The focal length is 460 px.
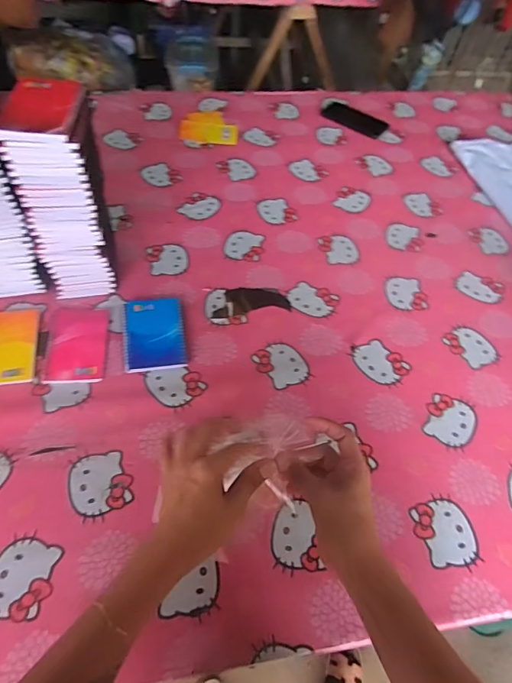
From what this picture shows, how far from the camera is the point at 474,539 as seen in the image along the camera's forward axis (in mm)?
571

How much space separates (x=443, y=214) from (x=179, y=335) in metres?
0.65

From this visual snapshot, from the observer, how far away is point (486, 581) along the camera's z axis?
54.5 cm

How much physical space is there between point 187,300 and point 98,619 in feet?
1.63

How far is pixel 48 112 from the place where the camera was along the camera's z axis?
55.0cm

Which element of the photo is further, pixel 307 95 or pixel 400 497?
pixel 307 95

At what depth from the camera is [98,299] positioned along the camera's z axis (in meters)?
0.75

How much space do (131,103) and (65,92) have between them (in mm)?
635

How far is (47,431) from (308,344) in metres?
0.40

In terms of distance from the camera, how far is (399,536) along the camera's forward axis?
563mm

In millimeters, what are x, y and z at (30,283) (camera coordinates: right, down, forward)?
(-364, -94, 737)

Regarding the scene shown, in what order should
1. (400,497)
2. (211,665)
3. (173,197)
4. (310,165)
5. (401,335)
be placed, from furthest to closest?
(310,165) > (173,197) > (401,335) > (400,497) > (211,665)

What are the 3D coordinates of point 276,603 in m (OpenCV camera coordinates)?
(0.023, 0.293, 0.511)

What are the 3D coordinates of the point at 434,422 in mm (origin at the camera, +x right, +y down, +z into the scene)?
(261, 118, 667)

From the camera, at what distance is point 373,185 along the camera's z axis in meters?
1.02

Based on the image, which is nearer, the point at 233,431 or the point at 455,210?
the point at 233,431

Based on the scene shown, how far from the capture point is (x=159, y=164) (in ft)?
3.28

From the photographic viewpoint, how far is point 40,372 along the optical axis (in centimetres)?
66.0

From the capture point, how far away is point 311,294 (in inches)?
31.44

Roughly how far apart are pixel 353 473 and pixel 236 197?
68.7cm

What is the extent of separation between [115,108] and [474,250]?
91.0 centimetres

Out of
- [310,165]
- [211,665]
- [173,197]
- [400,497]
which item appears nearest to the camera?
[211,665]

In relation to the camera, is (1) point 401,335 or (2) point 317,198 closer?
(1) point 401,335
